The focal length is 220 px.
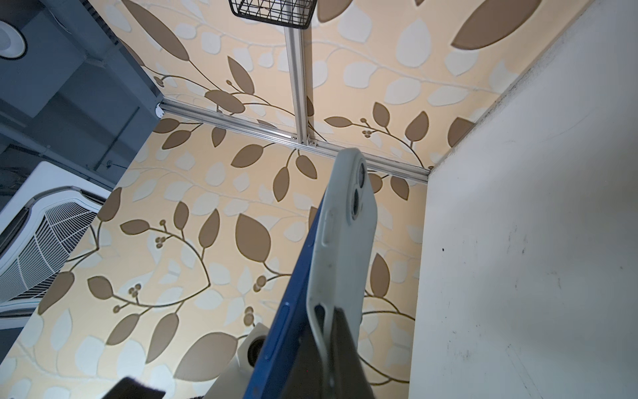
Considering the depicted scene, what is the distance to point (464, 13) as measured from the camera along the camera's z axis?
344 mm

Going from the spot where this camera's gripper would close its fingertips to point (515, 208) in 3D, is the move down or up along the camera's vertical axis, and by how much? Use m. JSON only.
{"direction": "up", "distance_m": 0.033}

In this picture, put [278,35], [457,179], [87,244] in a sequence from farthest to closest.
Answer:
[87,244] > [457,179] > [278,35]

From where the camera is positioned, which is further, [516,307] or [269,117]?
[269,117]

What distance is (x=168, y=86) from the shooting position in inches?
27.72

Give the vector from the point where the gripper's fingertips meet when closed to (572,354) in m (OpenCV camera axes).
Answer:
(0.230, 0.088, 0.112)

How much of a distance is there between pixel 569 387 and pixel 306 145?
0.68 meters

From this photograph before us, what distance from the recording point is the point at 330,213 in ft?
0.33

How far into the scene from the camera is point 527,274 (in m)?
0.27

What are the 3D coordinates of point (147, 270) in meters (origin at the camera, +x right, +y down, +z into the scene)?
(-0.480, 0.190, 0.602)

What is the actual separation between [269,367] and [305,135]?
0.67 metres

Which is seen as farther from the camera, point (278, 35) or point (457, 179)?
point (457, 179)

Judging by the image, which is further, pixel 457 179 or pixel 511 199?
pixel 457 179

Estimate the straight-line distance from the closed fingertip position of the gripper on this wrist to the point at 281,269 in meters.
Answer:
0.56

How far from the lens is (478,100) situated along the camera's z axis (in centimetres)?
45.9

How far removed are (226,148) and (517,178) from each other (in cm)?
74.9

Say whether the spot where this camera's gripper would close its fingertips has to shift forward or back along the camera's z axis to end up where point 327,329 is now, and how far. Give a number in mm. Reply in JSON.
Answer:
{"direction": "back", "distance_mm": 17}

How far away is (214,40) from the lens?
50.9cm

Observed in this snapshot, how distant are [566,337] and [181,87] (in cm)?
94.1

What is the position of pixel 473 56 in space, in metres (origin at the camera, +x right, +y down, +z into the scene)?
(0.261, -0.227, 0.390)

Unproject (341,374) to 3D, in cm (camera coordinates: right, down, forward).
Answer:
(0.5, 4.7, 6.3)

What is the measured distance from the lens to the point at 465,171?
468 mm

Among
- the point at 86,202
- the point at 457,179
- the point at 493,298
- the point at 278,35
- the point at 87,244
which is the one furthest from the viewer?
the point at 86,202

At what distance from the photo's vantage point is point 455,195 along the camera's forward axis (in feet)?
1.60

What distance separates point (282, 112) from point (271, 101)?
4.3 cm

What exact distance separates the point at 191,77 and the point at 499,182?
0.78m

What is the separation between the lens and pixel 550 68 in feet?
1.03
